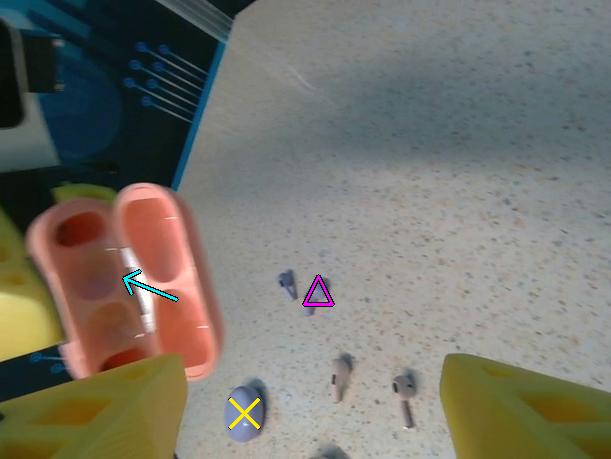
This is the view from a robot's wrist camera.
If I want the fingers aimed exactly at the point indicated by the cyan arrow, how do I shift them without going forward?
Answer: left by 57 millimeters / up by 10 millimeters
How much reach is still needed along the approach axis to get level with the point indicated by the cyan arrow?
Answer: 27 millimeters
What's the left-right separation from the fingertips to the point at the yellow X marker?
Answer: left by 60 millimeters
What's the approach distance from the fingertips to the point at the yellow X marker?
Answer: 167 millimeters
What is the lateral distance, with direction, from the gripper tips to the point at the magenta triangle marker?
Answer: right by 8 millimeters
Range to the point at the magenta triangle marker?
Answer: 329 millimeters
